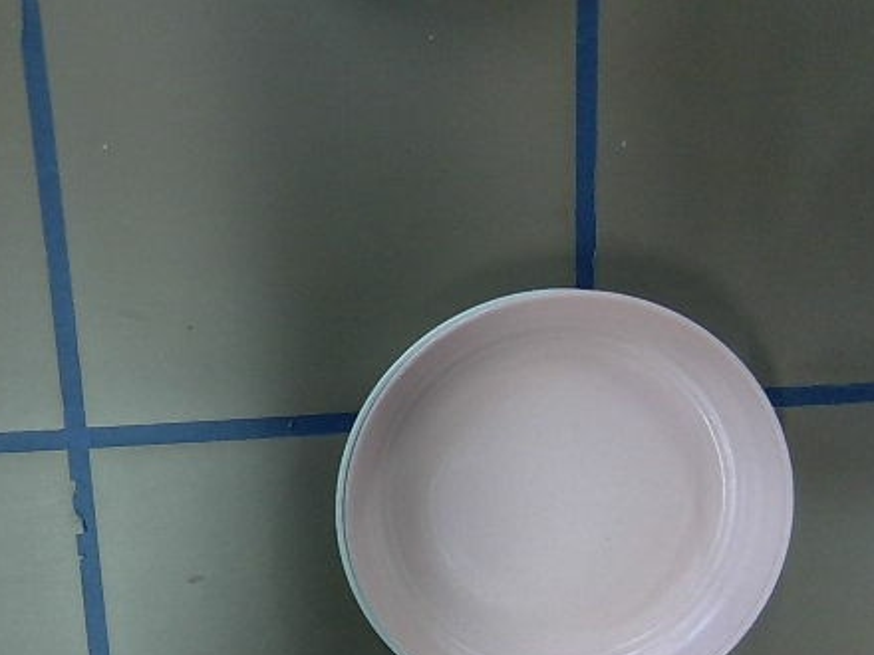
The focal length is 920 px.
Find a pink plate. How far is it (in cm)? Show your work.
Pixel: (567, 507)
Opposite edges: (338, 505), (791, 505)
Apparent size = 791 - 338 = 453 px
Actual size ~ 21.9 cm
Depth = focal length * actual size / apparent size = 920 * 21.9 / 453 = 44.5 cm
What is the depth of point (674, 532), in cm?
45.1
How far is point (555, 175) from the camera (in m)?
0.42
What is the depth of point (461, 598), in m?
0.45
